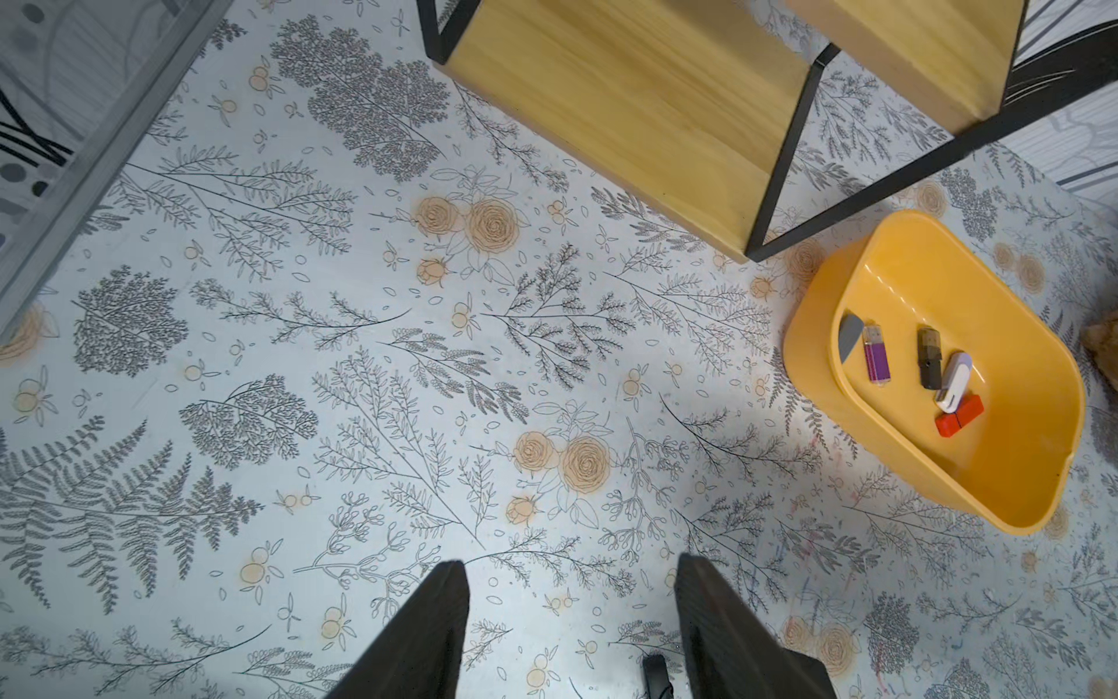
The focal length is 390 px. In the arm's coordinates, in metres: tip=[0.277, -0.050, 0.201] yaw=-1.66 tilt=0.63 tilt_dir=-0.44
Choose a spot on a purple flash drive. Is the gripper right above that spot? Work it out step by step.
Purple flash drive: at (871, 336)
Spot straight below the gripper: (497, 458)
Offset right in the image ≈ 0.329 m
Offset up in the image ≈ 0.090 m
Image right, in the arm's axes = (cos(yaw), sin(yaw)) = (cos(-1.66), sin(-1.66)) = (-0.089, -0.996)
Image up, in the arm's axes = (-sin(yaw), cos(yaw)) = (0.996, -0.089)
Move = offset right × image right + offset up × image up = 0.329 × (-0.089, -0.996) + 0.090 × (0.996, -0.089) = (0.060, -0.336) m
New position = tip + move = (0.277, -0.050) + (0.060, -0.336) = (0.337, -0.386) m
Distance to move = √(0.060² + (-0.336)²) = 0.341 m
Lined up (within 0.02 m)? 0.341 ≥ 0.02, so no
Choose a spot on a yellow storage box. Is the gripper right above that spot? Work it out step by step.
Yellow storage box: at (906, 278)
Spot straight below the gripper: (497, 458)
Offset right in the image ≈ 0.355 m
Offset up in the image ≈ 0.137 m
Image right, in the arm's axes = (cos(yaw), sin(yaw)) = (cos(-1.66), sin(-1.66)) = (-0.089, -0.996)
Image up, in the arm's axes = (-sin(yaw), cos(yaw)) = (0.996, -0.089)
Move = offset right × image right + offset up × image up = 0.355 × (-0.089, -0.996) + 0.137 × (0.996, -0.089) = (0.105, -0.366) m
New position = tip + move = (0.277, -0.050) + (0.105, -0.366) = (0.382, -0.416) m
Distance to move = √(0.105² + (-0.366)²) = 0.381 m
Lined up (within 0.02 m)? 0.381 ≥ 0.02, so no
